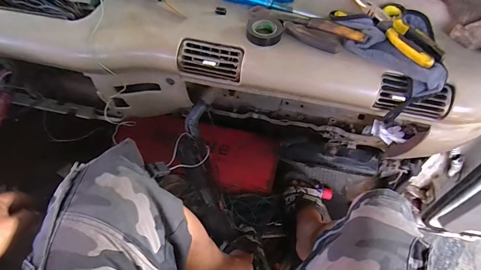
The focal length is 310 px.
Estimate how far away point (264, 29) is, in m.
0.51
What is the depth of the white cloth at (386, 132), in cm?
62.6
